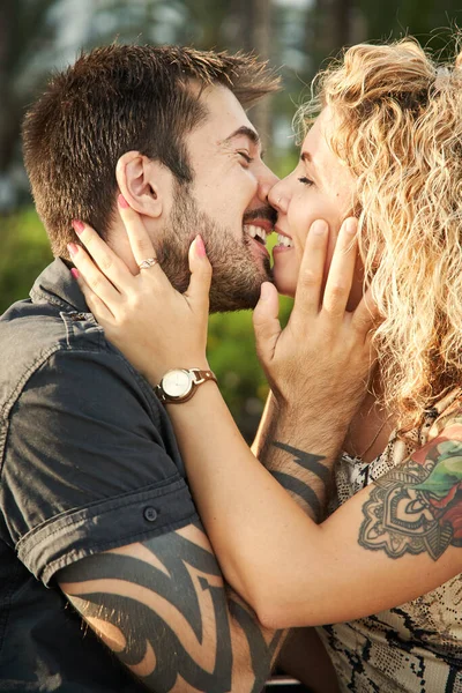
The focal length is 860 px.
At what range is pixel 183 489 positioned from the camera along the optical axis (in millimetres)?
2648

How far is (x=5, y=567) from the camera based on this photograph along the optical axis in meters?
2.67

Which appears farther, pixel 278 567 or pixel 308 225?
pixel 308 225

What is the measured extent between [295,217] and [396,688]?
1815mm

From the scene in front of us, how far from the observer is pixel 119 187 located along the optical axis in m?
3.27

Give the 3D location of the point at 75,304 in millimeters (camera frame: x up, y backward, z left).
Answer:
(148, -3014, 544)

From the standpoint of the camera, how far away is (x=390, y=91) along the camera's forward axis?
323 cm

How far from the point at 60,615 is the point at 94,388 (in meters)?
0.71

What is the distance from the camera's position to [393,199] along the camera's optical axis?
3.13 metres

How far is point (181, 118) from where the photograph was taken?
3.49 m

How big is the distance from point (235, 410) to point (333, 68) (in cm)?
289

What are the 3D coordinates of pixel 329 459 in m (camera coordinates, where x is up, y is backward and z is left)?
(-0.41, -3.13, -0.36)

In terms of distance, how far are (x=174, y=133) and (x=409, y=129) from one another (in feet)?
3.06

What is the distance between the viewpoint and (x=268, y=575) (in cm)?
262

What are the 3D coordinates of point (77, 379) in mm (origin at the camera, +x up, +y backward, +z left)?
(-98, -2572, 457)

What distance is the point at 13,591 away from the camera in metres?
2.66

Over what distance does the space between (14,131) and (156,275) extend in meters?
17.9

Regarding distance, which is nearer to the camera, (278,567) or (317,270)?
(278,567)

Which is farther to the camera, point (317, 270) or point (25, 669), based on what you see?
point (317, 270)

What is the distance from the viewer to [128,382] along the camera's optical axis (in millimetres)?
2686

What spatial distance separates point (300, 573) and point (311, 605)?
12cm
